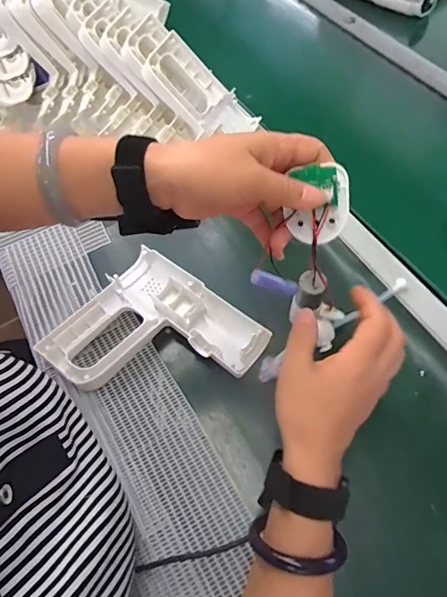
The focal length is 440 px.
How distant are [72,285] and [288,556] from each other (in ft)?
1.383

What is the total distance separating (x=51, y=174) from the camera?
1.066ft

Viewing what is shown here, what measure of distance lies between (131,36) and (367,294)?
0.541m

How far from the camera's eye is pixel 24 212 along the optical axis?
0.349 m

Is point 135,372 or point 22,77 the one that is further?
point 22,77

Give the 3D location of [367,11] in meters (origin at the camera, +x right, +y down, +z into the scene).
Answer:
(0.306, -0.607, 0.935)

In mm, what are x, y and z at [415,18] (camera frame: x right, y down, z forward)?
(387, -564, 889)

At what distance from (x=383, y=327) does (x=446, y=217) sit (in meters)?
0.504

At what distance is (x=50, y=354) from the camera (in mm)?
507

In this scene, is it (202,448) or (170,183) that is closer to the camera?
(170,183)

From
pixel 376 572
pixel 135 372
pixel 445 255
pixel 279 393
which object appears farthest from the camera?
pixel 445 255

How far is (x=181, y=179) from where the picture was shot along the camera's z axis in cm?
29.6

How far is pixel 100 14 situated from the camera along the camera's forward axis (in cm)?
68.8

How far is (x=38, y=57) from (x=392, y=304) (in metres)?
0.683

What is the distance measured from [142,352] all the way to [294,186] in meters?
0.291

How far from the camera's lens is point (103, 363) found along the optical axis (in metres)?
0.485

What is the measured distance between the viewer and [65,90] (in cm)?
73.0

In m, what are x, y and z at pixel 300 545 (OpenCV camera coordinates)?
(0.053, 0.170, 0.303)

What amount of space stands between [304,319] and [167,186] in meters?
0.148

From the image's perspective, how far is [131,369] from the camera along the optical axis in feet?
1.674

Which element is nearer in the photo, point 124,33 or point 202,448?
point 202,448

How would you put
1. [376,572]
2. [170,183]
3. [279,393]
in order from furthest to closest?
[376,572]
[279,393]
[170,183]

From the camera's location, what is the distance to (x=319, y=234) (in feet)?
1.107
